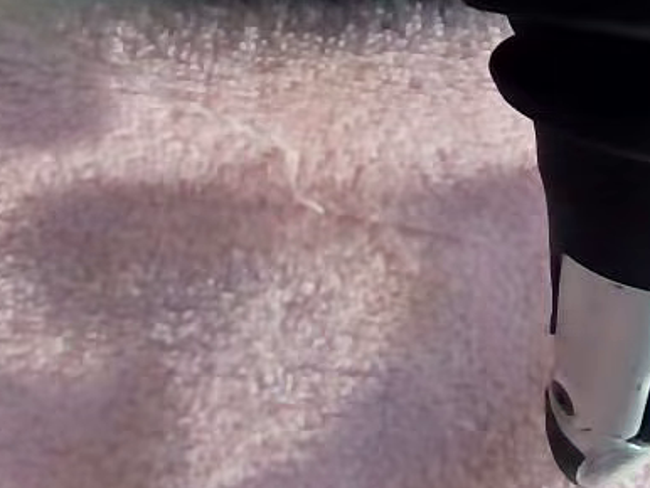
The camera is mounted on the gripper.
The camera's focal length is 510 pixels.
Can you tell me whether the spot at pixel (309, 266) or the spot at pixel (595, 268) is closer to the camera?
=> The spot at pixel (595, 268).
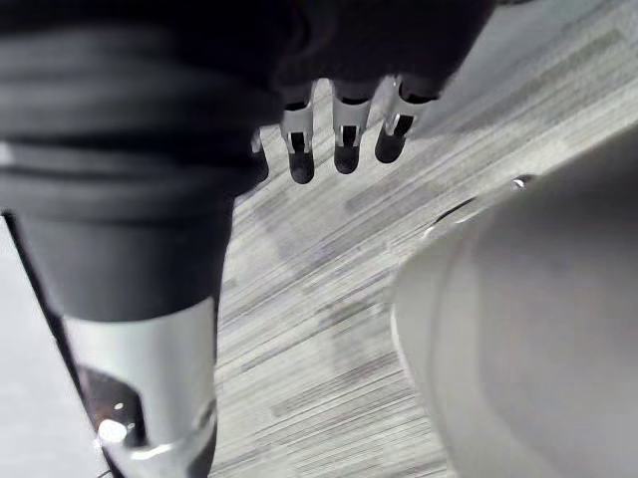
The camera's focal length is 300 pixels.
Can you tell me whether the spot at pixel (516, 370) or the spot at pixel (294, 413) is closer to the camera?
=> The spot at pixel (516, 370).
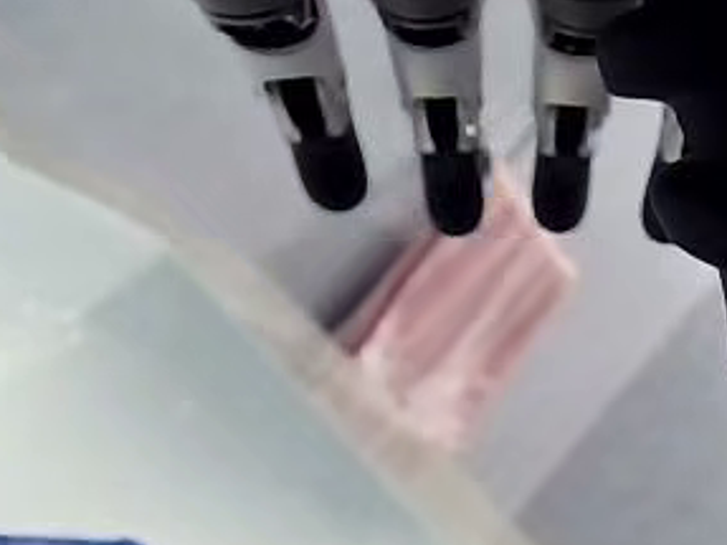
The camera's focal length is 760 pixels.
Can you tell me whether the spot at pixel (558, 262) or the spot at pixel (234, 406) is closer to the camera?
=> The spot at pixel (234, 406).
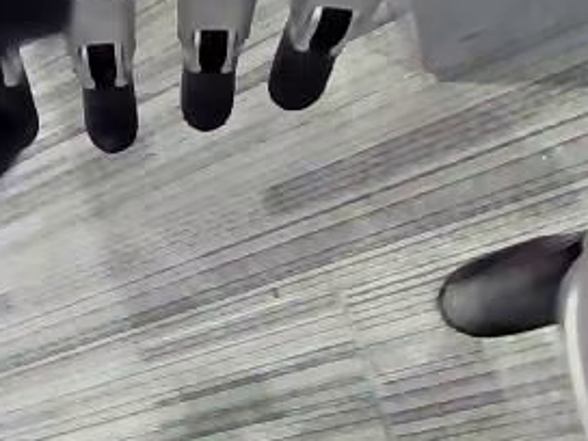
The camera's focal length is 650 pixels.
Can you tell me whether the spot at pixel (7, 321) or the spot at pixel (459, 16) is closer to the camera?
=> The spot at pixel (459, 16).
